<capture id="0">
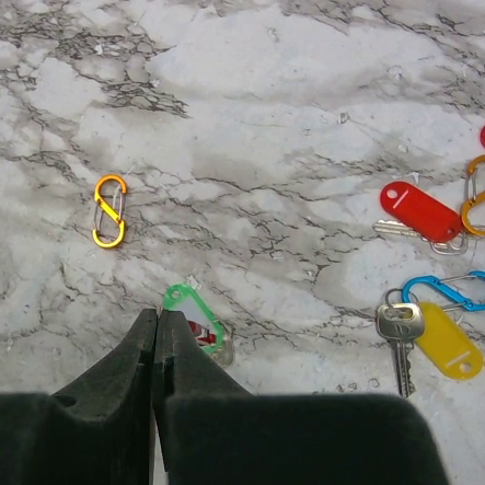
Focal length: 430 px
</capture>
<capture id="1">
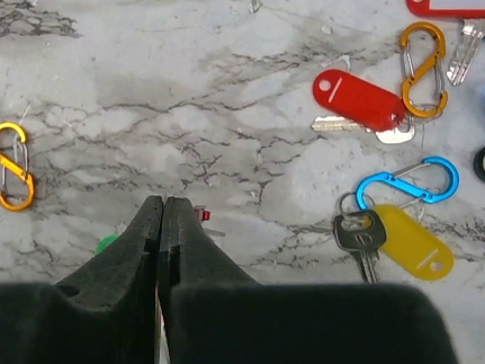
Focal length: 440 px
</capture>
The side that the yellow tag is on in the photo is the right.
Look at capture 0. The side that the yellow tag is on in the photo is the right.
